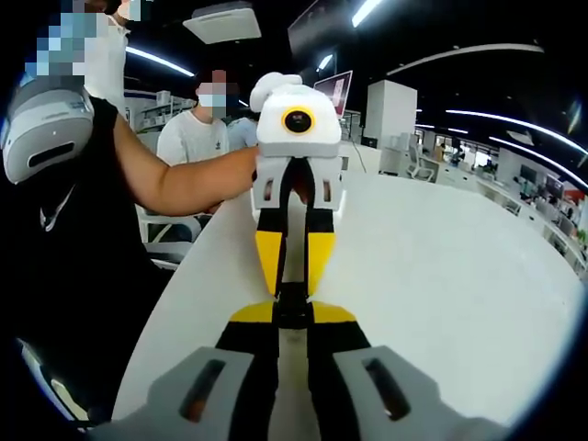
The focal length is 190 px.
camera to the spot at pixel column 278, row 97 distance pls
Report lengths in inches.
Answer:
5.6 inches
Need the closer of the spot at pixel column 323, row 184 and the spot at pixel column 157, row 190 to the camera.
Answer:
the spot at pixel column 323, row 184
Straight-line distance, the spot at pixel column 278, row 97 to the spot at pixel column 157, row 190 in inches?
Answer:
10.8 inches
